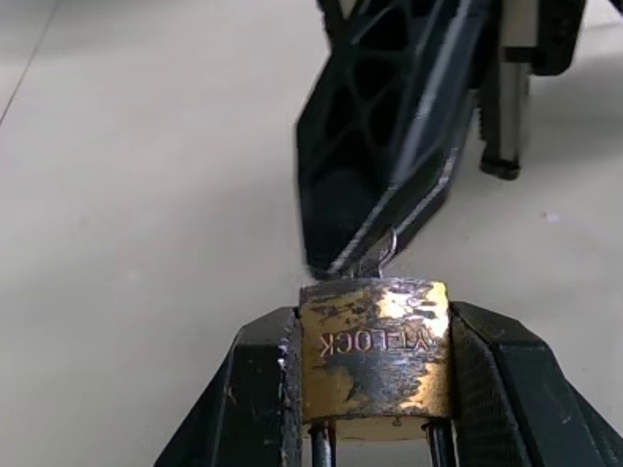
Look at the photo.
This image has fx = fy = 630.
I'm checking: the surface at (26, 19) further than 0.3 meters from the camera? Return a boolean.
true
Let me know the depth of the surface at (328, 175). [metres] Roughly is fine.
0.10 meters
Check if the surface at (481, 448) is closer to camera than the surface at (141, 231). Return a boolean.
true
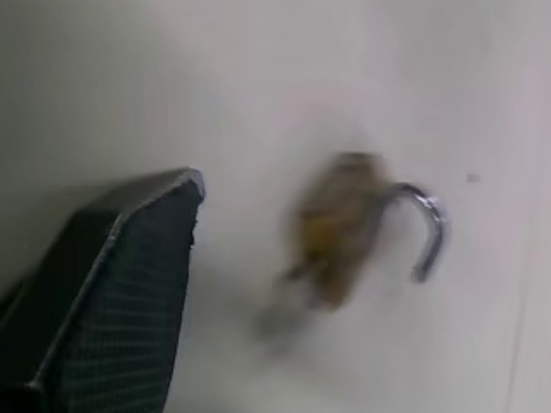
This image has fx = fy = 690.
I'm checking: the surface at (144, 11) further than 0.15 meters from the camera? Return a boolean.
false
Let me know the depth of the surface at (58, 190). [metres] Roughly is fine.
0.08 meters
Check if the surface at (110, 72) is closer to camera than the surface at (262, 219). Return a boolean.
true
